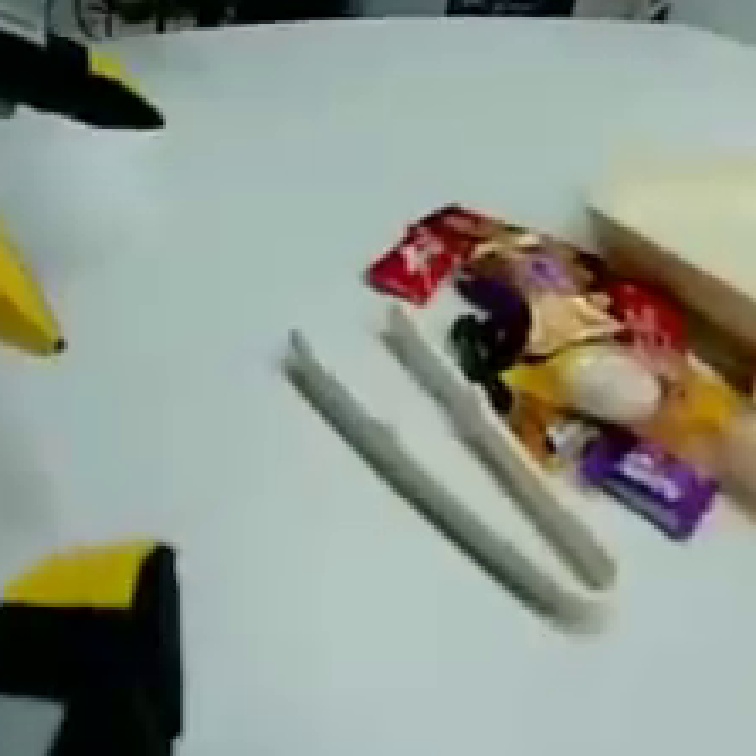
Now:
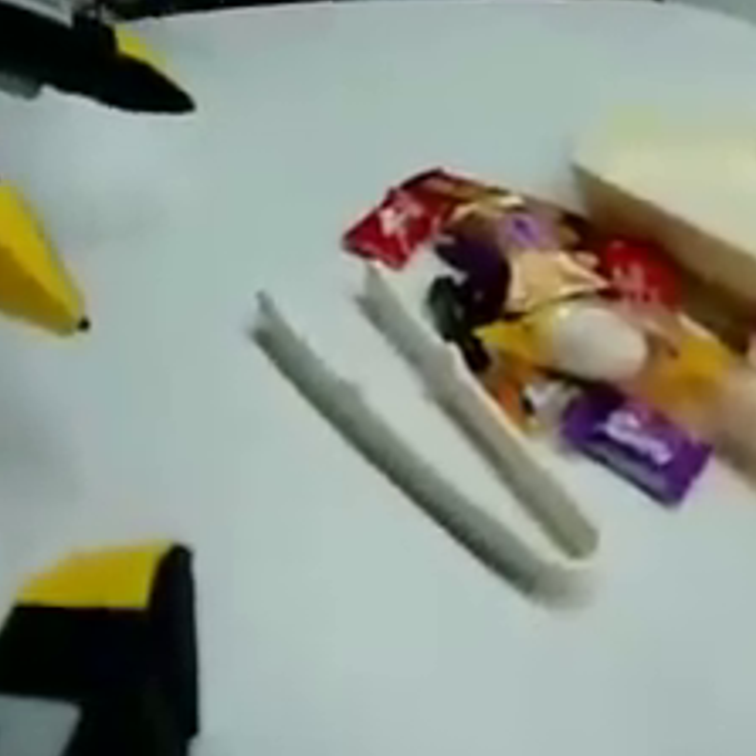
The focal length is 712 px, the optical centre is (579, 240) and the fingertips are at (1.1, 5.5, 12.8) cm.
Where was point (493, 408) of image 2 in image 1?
[516, 447]
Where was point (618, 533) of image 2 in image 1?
[634, 566]
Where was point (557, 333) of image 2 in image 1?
[578, 381]
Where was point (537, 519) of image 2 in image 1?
[559, 553]
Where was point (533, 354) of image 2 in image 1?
[554, 397]
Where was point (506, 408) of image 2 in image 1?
[529, 447]
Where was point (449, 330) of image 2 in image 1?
[472, 369]
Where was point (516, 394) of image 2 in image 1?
[539, 434]
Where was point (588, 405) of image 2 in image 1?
[605, 444]
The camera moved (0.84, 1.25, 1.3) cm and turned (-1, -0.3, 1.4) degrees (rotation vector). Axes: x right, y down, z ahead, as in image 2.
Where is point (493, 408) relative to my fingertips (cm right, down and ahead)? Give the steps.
In image 1: (516, 447)
Lens distortion: small
With the camera's turn undone = (516, 447) rotated by (1, 0.3, -1.4) degrees = (525, 435)
Shift in x = 525 − 493 = 32 px
Pixels from centre = 525 − 579 = -54 px
Depth = (focal length × move right − pixels from centre × move ahead) / shift = (712 × 0.84 − (-54) × 1.3) / 32 = (598.08 − (-70.2)) / 32 = 668.28 / 32 = 20.9 cm
Right of the camera ≈ -2.6 cm
Down from the camera ≈ 5.1 cm
From the fingertips = (right, down, depth) − fingertips = (-2.6, 5.1, 20.9) − (1.1, 5.5, 12.8) = (-3.7, -0.4, 8.1) cm
Between the fingers? no
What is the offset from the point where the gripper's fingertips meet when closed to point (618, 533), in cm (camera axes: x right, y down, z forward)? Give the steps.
In image 1: (634, 566)
Lens distortion: too large to triangulate
Estimated depth ≈ 18.1 cm
Right of the camera ≈ 1.1 cm
Down from the camera ≈ 7.9 cm
From the fingertips = (right, down, depth) − fingertips = (1.1, 7.9, 18.1) − (1.1, 5.5, 12.8) = (0.0, 2.4, 5.3) cm
Between the fingers? no
